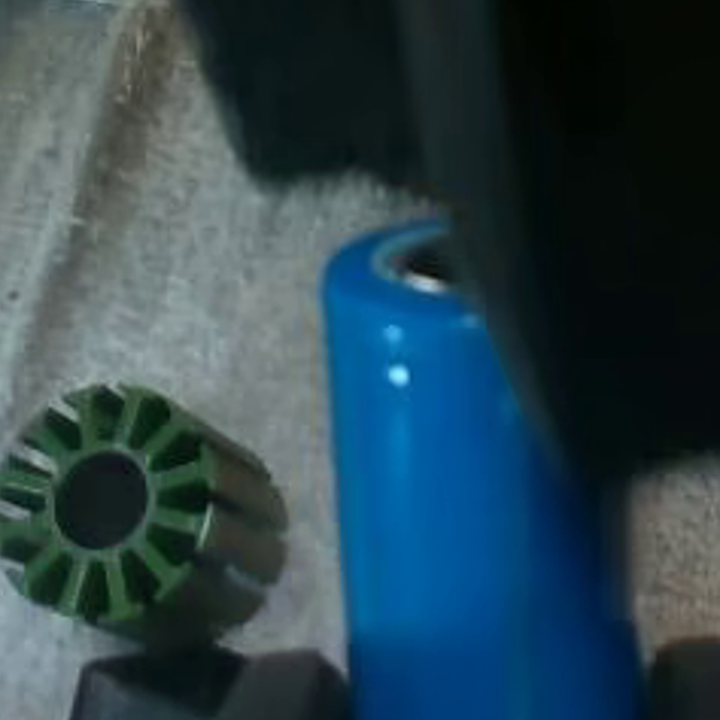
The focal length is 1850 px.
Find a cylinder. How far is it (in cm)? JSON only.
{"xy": [466, 578], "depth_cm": 8.8}
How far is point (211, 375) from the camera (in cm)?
34.7
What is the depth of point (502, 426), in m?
0.09
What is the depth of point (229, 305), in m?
0.35
